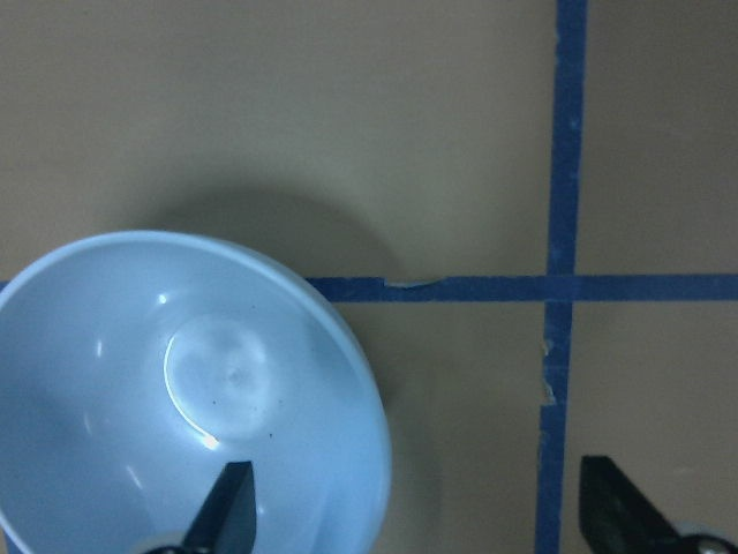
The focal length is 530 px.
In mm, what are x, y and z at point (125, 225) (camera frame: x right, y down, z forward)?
(-93, -20, 201)

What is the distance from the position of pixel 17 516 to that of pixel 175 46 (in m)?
0.17

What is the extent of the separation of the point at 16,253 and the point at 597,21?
0.23m

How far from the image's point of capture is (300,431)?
202mm

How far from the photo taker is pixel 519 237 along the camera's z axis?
0.617ft

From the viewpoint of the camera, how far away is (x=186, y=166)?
0.633ft

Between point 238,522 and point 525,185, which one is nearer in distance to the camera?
point 238,522

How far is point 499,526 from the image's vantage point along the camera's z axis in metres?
0.21

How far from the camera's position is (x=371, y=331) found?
20.1cm

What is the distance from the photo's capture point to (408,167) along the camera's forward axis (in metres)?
0.19

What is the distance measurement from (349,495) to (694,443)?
13.0 cm

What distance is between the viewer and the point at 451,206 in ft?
0.62

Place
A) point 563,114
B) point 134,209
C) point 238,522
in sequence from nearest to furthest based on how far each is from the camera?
point 238,522
point 563,114
point 134,209

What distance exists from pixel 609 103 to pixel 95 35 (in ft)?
0.58

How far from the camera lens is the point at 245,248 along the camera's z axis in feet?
0.55

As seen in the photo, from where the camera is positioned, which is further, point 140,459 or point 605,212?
point 140,459

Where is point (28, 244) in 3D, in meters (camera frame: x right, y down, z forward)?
(-0.133, -0.014, 0.206)

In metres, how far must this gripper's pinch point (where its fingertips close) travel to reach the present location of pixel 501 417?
0.06

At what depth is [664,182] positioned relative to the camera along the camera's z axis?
180 mm

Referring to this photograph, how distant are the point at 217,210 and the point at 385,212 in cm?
6.2

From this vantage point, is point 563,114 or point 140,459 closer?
point 563,114

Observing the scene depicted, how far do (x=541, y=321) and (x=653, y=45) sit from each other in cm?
9.8

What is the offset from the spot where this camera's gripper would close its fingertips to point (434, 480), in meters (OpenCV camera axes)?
(0.012, 0.023, 0.053)

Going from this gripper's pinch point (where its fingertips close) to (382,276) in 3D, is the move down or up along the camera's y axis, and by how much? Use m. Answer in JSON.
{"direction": "up", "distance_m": 0.058}

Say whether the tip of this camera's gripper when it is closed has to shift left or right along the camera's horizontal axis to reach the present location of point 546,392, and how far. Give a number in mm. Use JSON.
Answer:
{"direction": "right", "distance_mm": 53}

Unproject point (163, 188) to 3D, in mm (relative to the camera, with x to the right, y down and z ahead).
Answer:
(-76, -33, 196)

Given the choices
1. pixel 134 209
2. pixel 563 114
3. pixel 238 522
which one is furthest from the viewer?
pixel 134 209
